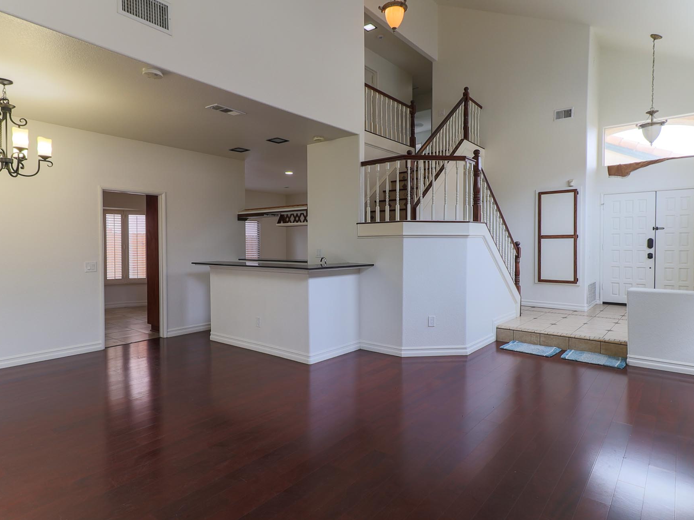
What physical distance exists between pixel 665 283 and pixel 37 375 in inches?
355

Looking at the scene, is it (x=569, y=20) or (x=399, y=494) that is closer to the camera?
(x=399, y=494)

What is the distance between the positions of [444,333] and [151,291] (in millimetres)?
4431

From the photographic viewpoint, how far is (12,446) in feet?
9.56

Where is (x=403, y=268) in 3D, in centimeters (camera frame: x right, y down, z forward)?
(68, 10, 506)

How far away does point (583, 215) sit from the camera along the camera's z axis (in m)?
6.99

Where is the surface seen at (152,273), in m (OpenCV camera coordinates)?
(-2.91, 0.21, 6.49)

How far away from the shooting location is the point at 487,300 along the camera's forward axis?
18.3 feet

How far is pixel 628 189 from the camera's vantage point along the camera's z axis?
736 cm

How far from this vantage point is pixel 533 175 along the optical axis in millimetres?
7434

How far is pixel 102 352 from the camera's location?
5.41 meters

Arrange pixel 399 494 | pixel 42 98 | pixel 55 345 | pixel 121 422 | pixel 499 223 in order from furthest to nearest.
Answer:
1. pixel 499 223
2. pixel 55 345
3. pixel 42 98
4. pixel 121 422
5. pixel 399 494

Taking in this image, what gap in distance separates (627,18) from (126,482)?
8.00 metres

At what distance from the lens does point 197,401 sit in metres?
3.70

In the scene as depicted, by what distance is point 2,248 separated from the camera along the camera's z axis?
15.5ft

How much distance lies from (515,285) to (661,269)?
284 centimetres

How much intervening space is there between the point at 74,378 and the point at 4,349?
1.08 meters

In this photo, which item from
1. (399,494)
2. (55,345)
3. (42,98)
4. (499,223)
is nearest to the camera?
(399,494)

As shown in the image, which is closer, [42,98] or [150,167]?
[42,98]

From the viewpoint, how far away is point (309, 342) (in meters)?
4.84

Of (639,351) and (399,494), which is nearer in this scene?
(399,494)

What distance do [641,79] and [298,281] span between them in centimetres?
691

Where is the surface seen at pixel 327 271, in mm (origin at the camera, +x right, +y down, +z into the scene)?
(-230, 140, 5050)
